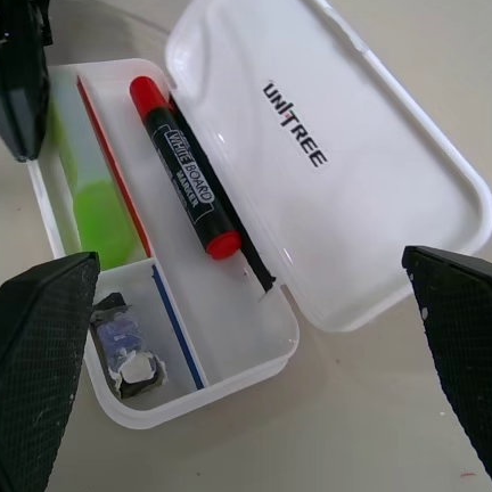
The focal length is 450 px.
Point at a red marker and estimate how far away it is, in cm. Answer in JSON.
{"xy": [182, 167], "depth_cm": 22.6}
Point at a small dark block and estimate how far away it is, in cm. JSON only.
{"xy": [129, 350], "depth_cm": 17.7}
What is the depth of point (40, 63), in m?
0.219
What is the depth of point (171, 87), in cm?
26.9
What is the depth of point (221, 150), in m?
0.242
